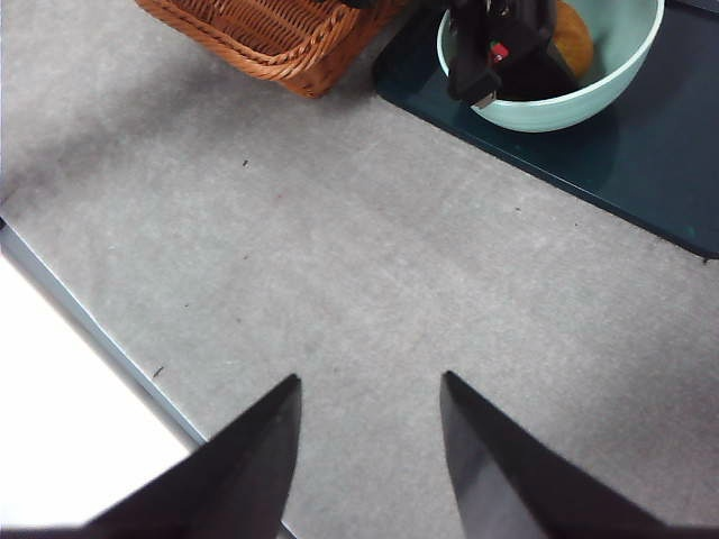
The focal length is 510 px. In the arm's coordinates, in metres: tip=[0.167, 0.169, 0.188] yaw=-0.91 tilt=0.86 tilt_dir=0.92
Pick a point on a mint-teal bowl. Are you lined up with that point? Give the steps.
Mint-teal bowl: pixel (622, 25)
Where the gripper would land if lowered vertically: (454, 458)
Gap right in the image ≈ 0.119 m
Gap up in the image ≈ 0.234 m
Image right, in the arm's axes = (cos(yaw), sin(yaw)) = (cos(-0.91), sin(-0.91)) = (0.614, -0.790)
Image up, in the arm's axes = (-sin(yaw), cos(yaw)) = (0.790, 0.614)
Move = gap right × image right + gap up × image up = 0.119 × (0.614, -0.790) + 0.234 × (0.790, 0.614) = (0.258, 0.050) m
Goal = tip + move = (0.167, 0.169) + (0.258, 0.050) = (0.425, 0.219) m
Distance to move = √(0.258² + 0.050²) = 0.263 m
Lined up (within 0.02 m)? 0.263 ≥ 0.02, so no
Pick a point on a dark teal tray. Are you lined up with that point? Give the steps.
Dark teal tray: pixel (643, 160)
Where the gripper would land if lowered vertically: (454, 458)
Gap right in the image ≈ 0.122 m
Gap up in the image ≈ 0.166 m
Image right, in the arm's axes = (cos(yaw), sin(yaw)) = (cos(-0.91), sin(-0.91)) = (0.614, -0.790)
Image up, in the arm's axes = (-sin(yaw), cos(yaw)) = (0.790, 0.614)
Move = gap right × image right + gap up × image up = 0.122 × (0.614, -0.790) + 0.166 × (0.790, 0.614) = (0.206, 0.006) m
Goal = tip + move = (0.167, 0.169) + (0.206, 0.006) = (0.373, 0.175) m
Distance to move = √(0.206² + 0.006²) = 0.206 m
Lined up (within 0.02 m)? 0.206 ≥ 0.02, so no
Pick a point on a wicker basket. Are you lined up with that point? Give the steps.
Wicker basket: pixel (240, 30)
Where the gripper would land if lowered vertically: (454, 458)
Gap right in the image ≈ -0.150 m
Gap up in the image ≈ 0.330 m
Image right, in the arm's axes = (cos(yaw), sin(yaw)) = (cos(-0.91), sin(-0.91)) = (0.614, -0.790)
Image up, in the arm's axes = (-sin(yaw), cos(yaw)) = (0.790, 0.614)
Move = gap right × image right + gap up × image up = -0.150 × (0.614, -0.790) + 0.330 × (0.790, 0.614) = (0.169, 0.321) m
Goal = tip + move = (0.167, 0.169) + (0.169, 0.321) = (0.336, 0.490) m
Distance to move = √(0.169² + 0.321²) = 0.363 m
Lined up (within 0.02 m)? 0.363 ≥ 0.02, so no
